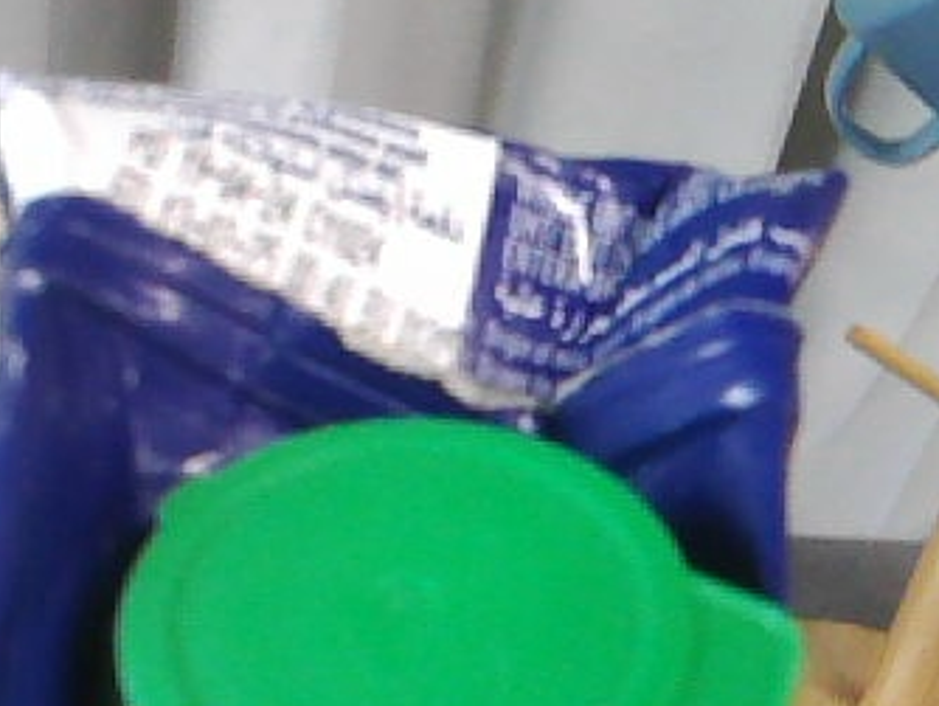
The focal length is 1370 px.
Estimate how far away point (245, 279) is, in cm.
8.3
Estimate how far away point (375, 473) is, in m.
0.077
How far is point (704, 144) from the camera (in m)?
0.539
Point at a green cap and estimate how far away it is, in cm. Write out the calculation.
Location: (439, 690)
Opposite edges: (122, 694), (788, 694)
Span in the image = 788 - 122 = 666 px
True span ≈ 3.4 cm
Distance = focal length * true span / span in the image = 1370 * 3.4 / 666 = 7.0 cm
